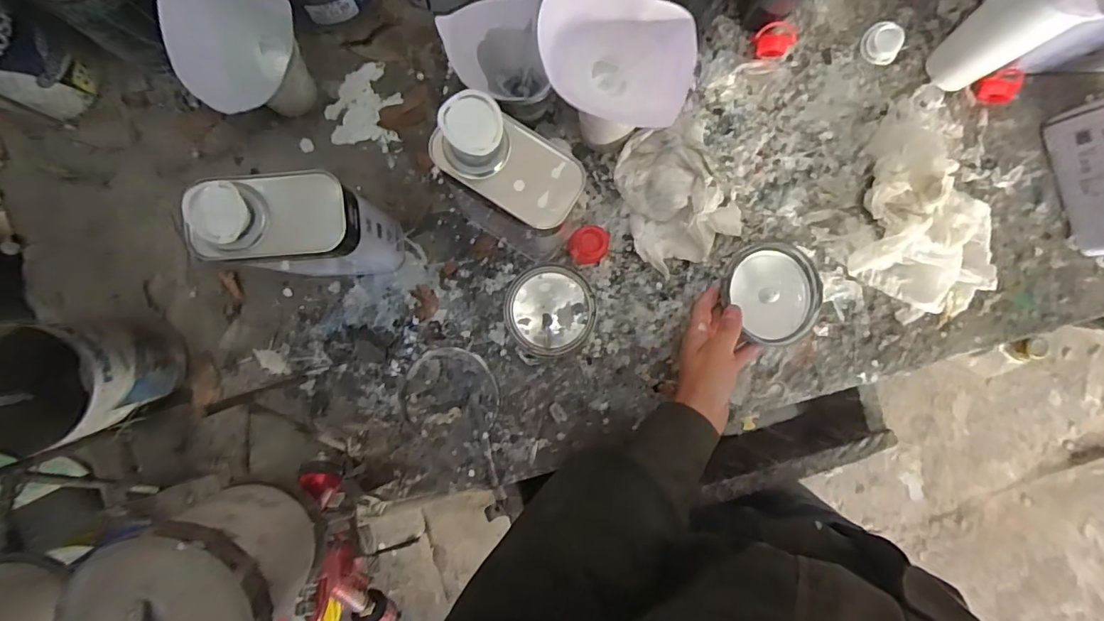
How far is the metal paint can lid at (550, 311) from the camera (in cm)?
56.1
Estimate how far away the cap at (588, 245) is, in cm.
56.0
